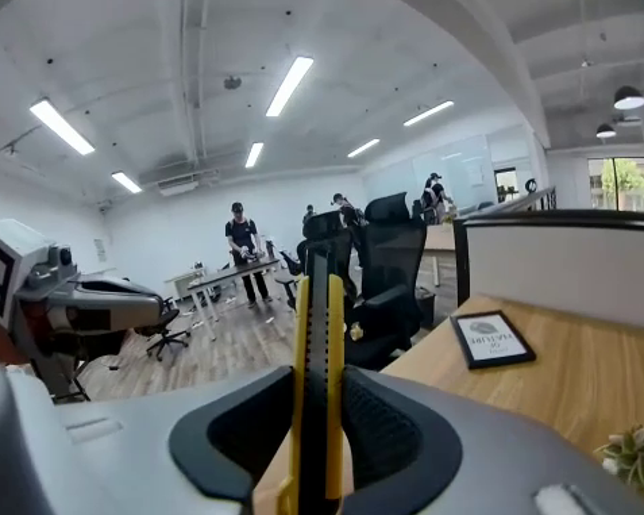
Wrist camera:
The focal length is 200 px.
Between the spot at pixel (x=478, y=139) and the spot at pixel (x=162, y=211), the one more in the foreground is the spot at pixel (x=478, y=139).
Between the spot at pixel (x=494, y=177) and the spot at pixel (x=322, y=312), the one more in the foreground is the spot at pixel (x=322, y=312).
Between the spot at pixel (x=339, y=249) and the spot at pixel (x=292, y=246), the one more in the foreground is the spot at pixel (x=339, y=249).
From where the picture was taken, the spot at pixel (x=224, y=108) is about 3.21 m away.
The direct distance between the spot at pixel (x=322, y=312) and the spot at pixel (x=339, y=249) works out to 1.49 m.
